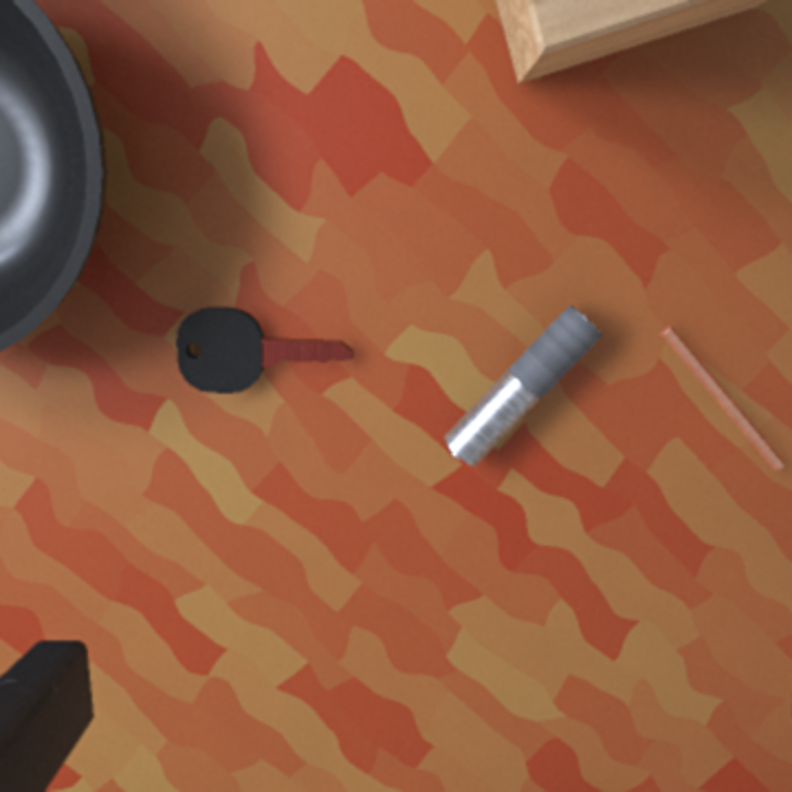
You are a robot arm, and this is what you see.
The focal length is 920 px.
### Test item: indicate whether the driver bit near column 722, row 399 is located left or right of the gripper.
The driver bit near column 722, row 399? right.

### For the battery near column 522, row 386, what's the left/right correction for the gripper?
I'd say 1.9 cm right.

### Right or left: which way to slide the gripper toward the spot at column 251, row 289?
Easy: left.

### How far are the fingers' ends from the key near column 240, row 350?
That's about 13.0 cm.

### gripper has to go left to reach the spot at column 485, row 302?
No

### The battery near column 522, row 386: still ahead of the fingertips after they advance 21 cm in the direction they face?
No

